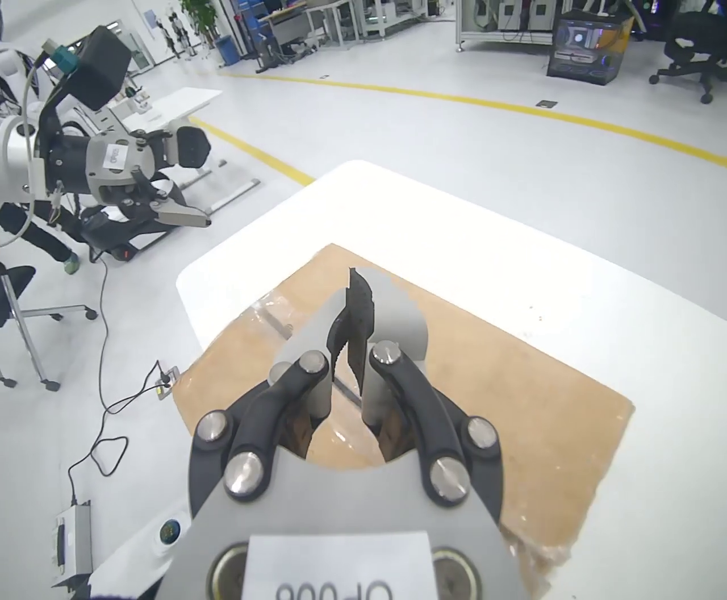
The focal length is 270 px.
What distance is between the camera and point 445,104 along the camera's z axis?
213.0cm

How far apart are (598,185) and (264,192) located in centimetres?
203.2

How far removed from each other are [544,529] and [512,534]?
1.9cm

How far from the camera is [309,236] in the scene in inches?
24.42

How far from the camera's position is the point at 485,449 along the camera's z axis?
0.064 m

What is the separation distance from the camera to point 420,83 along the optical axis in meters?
2.497

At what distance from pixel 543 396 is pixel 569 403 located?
16 millimetres

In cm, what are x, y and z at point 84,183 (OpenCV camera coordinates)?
(-26.0, -10.5, 25.3)

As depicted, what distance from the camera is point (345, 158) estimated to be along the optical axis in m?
2.003

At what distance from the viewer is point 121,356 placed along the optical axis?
1.374 m

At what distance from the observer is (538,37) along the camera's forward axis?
219.3cm

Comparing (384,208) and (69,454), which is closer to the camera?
(384,208)

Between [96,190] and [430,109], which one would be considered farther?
[430,109]

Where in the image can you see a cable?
[101, 390]

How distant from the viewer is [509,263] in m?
0.442

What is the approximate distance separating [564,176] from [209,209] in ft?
7.523

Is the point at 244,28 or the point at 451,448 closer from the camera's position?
the point at 451,448

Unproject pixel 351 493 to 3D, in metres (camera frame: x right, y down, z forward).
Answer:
(0.000, 0.042, 0.055)
